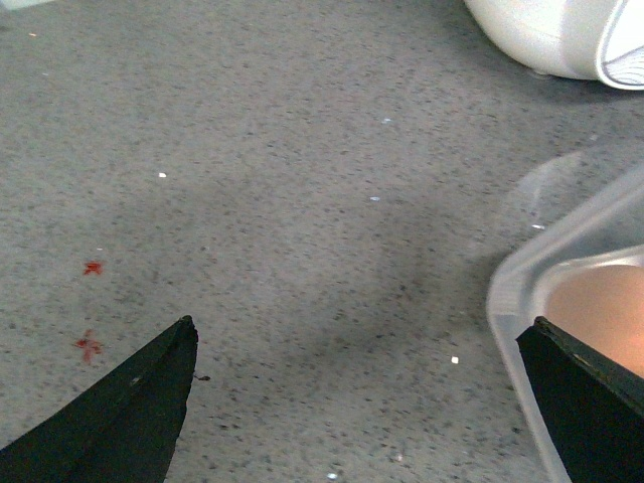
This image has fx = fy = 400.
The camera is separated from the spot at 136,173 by 26.4 centimeters.
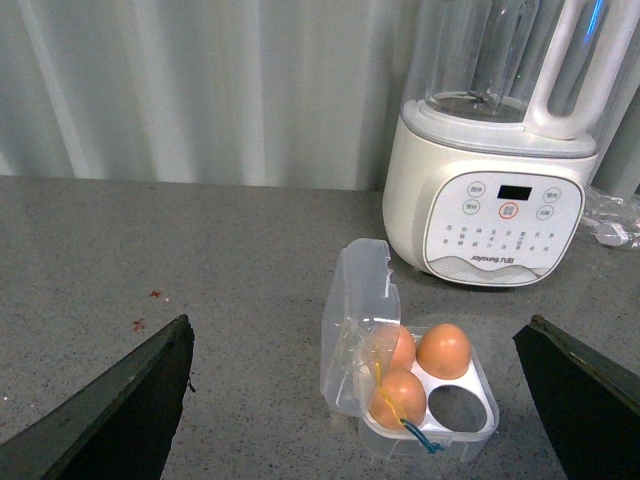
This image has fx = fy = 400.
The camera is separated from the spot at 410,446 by 28.1 centimeters.
